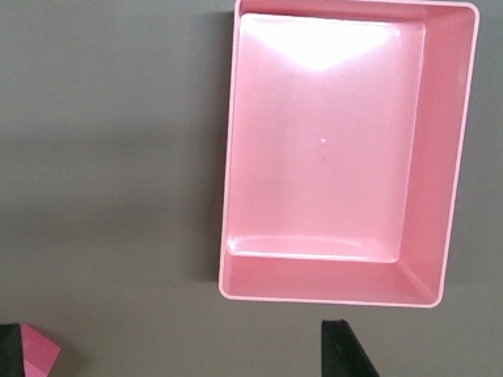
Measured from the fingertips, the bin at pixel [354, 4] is 18 in away.
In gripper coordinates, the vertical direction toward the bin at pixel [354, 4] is up.
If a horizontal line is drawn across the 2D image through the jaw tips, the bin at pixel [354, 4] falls above it.
